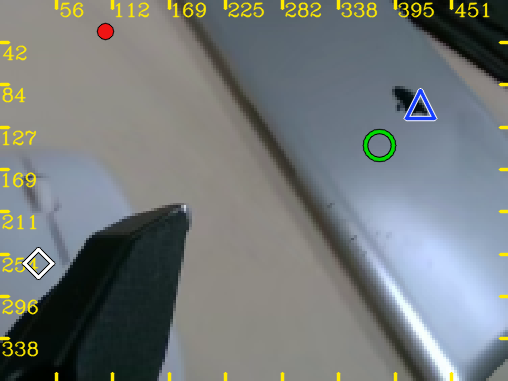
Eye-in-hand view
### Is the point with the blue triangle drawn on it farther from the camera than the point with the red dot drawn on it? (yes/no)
yes

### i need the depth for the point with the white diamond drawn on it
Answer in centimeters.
15.2 centimetres

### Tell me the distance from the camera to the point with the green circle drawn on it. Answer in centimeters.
27.9 centimetres

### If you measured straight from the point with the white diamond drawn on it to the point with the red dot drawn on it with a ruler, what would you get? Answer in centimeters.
13.4 centimetres

